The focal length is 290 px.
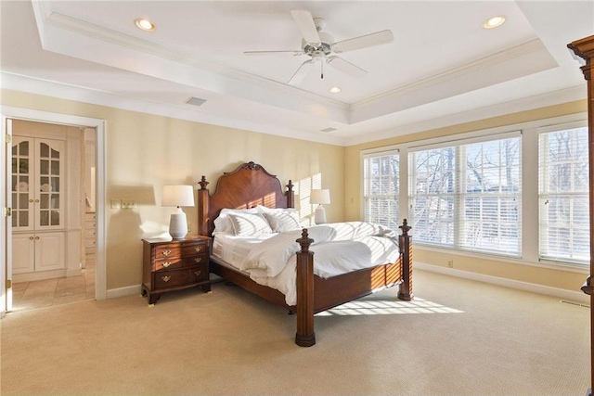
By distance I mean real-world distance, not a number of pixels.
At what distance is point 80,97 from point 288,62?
2.53 metres

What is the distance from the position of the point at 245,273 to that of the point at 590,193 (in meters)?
2.86

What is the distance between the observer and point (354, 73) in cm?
305

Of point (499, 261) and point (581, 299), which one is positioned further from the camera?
point (499, 261)

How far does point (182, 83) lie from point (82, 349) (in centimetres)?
277

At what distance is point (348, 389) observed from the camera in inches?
76.0

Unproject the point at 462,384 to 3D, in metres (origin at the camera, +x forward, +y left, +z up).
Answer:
(1.97, -1.11, -1.25)

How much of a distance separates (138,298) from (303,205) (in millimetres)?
3193

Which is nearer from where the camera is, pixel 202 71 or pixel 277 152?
pixel 202 71

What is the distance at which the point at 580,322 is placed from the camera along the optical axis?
2.91 meters

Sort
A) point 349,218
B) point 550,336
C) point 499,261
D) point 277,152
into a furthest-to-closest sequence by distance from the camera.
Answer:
point 349,218
point 277,152
point 499,261
point 550,336

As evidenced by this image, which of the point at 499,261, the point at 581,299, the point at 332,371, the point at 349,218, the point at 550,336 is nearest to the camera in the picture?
the point at 332,371

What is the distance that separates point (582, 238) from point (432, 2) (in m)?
3.35

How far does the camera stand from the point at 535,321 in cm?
295

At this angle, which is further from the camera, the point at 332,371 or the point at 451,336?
the point at 451,336

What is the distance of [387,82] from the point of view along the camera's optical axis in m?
4.08

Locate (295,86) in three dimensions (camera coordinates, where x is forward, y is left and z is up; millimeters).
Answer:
(4238, 20, 1604)

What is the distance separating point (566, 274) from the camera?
3.66m

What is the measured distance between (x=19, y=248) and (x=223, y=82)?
4.01 metres

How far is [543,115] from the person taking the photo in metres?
3.85

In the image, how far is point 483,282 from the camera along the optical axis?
4348 mm

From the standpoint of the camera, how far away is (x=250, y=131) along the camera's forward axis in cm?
501

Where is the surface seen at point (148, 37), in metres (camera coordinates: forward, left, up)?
(2.95, 1.49, 1.61)
